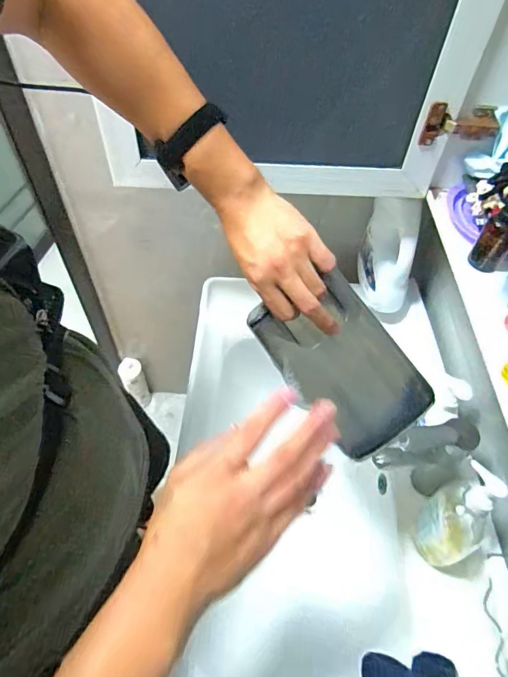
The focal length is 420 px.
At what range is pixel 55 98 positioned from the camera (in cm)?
66.4

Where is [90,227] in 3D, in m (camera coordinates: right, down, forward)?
(-0.393, -0.284, 0.944)

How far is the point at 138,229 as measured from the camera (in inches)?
36.77

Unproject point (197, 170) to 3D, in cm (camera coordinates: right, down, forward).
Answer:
(-5.7, -17.3, 38.3)

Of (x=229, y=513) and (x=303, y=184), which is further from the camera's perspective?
(x=303, y=184)

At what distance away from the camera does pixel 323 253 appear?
401mm

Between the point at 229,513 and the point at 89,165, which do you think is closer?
the point at 229,513

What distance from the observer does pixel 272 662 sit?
63.9 centimetres

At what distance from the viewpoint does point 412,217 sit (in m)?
0.749

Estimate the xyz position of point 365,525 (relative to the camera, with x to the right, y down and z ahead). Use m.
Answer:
(0.178, 0.285, 0.753)

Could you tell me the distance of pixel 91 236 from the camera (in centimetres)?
96.9

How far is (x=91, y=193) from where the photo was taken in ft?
2.844

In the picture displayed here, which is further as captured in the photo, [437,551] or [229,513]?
[437,551]

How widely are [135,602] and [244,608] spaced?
0.426 meters

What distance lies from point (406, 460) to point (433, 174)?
16.57 inches

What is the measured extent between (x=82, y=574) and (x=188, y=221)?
0.700 m

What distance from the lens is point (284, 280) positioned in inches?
15.84

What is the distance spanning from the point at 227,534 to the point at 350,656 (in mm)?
428

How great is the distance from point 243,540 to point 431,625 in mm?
451

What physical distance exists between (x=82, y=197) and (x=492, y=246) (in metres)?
0.804

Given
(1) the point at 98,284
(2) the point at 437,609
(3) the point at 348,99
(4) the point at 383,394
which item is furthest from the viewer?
(1) the point at 98,284

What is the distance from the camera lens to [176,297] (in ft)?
3.555

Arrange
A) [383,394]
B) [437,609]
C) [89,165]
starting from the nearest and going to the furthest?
[383,394]
[437,609]
[89,165]
